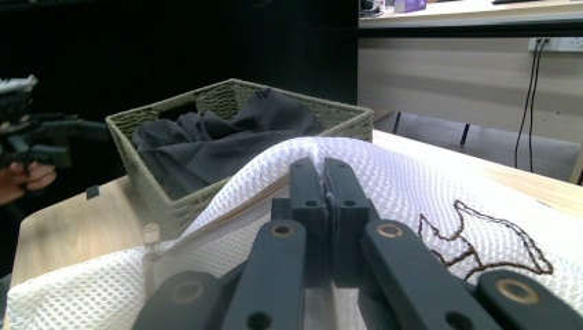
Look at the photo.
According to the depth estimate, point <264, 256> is 6.1 cm from the camera.
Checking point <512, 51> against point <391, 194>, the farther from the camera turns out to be point <512, 51>.
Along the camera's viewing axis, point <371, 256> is 6.6 cm out.
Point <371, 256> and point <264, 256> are 2.4 cm apart.
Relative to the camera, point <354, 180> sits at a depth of 9.2 cm.
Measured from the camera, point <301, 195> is 8.4 cm away.
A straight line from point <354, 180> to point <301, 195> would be 1.9 cm long.
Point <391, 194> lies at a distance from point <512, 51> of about 139.2 cm.
